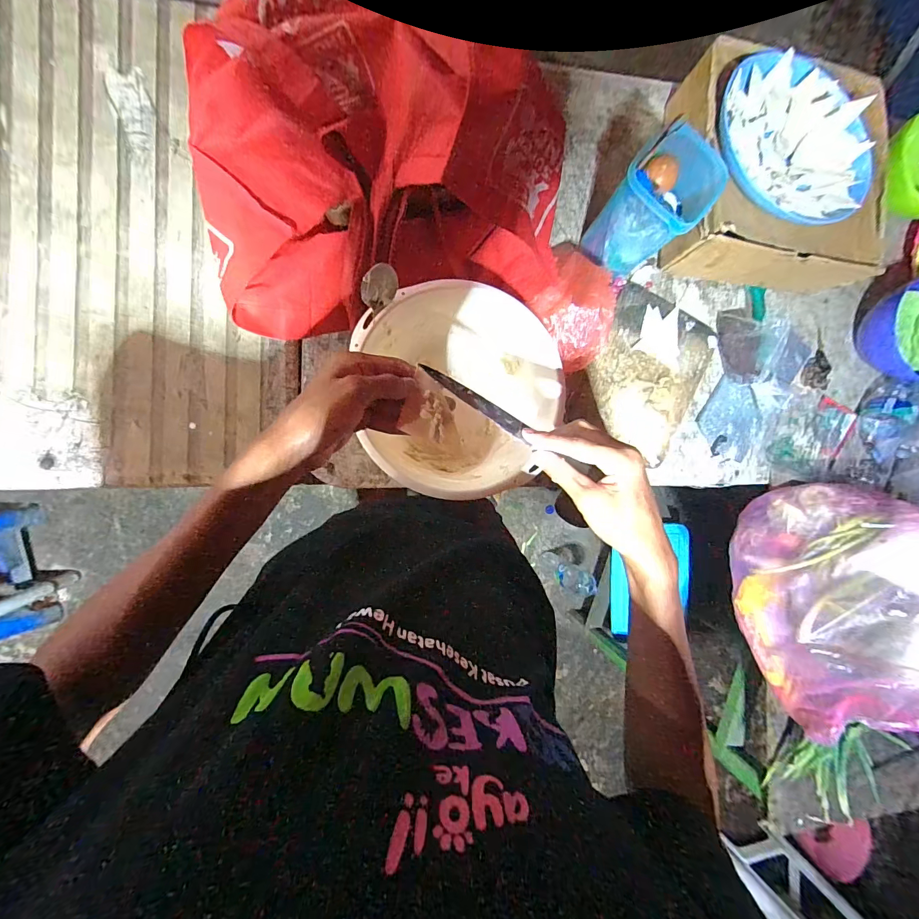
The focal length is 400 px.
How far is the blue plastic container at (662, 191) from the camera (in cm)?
50.5
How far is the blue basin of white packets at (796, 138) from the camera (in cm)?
49.9
